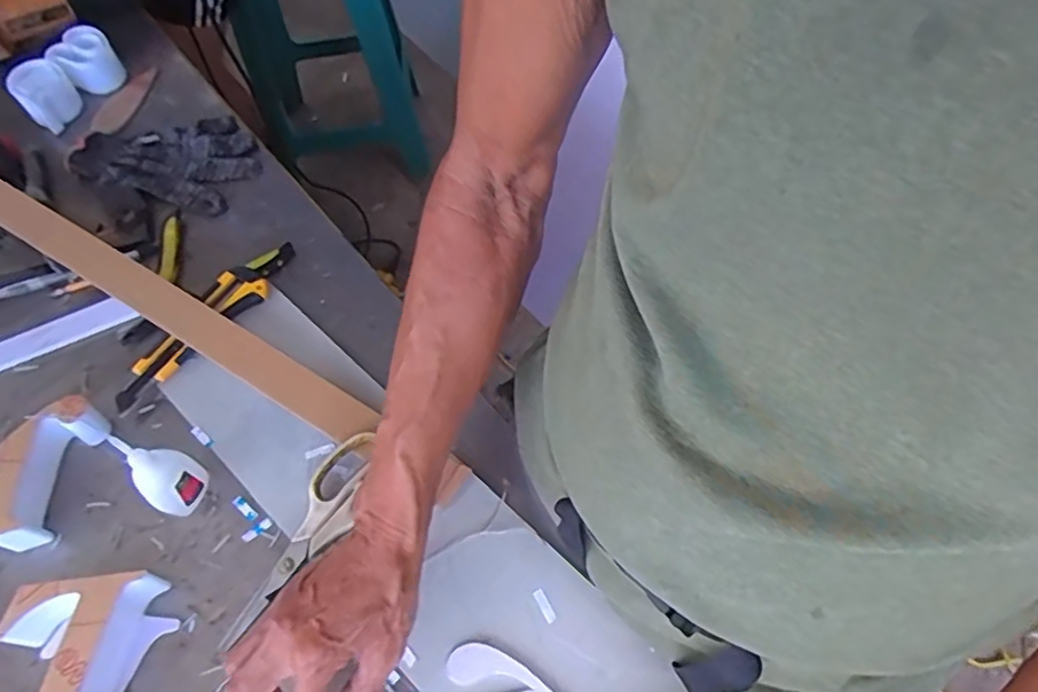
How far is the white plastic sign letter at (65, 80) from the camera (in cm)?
77.7
